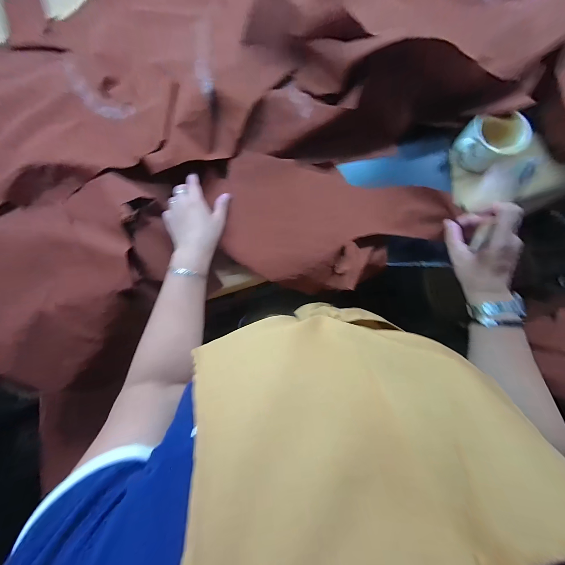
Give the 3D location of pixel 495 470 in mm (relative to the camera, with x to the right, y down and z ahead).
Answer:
(112, 98, 128)

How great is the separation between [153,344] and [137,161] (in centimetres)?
29.9

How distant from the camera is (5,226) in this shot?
39.5 centimetres

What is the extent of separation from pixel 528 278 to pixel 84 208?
1205mm

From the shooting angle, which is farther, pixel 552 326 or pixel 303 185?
pixel 552 326

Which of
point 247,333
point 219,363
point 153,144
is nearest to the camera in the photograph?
point 219,363

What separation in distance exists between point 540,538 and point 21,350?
58.9 centimetres

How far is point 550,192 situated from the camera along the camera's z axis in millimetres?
670

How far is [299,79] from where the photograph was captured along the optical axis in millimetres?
402

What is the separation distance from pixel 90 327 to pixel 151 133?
1.069 feet

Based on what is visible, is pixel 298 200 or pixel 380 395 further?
pixel 298 200

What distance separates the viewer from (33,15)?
0.496 meters

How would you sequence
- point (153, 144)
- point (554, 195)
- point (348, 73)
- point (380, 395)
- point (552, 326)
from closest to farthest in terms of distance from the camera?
point (380, 395) → point (348, 73) → point (153, 144) → point (552, 326) → point (554, 195)

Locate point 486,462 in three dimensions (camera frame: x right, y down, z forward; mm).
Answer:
(111, 98, 133)

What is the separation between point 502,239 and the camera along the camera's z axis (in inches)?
12.30

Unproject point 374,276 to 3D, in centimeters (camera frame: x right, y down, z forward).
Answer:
(29.6, -1.9, 78.7)

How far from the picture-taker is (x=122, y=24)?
1.491 feet

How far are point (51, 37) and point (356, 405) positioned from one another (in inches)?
32.63

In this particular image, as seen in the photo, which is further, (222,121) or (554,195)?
(554,195)

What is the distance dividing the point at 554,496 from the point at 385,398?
8.4 cm

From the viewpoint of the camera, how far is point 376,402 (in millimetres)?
176

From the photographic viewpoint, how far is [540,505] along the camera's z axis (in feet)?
0.358

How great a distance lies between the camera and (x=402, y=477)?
0.449 feet
